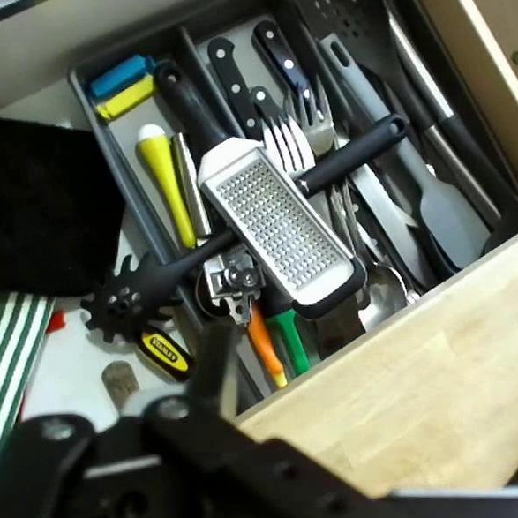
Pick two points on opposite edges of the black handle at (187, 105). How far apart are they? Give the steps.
True size ≈ 8.8 cm
Endpoints: (161, 64), (215, 147)
Size in the image = sqrt((215 - 161)^2 + (147 - 64)^2) = 99 px
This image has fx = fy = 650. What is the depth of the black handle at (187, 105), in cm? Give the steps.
Depth = focal length * true size / size in the image = 650 * 8.8 / 99 = 57.8 cm
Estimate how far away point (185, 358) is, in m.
0.571
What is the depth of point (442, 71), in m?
0.624
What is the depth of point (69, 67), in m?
0.571
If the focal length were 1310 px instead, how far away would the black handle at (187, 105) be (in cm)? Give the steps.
Depth = focal length * true size / size in the image = 1310 * 8.8 / 99 = 116.4 cm
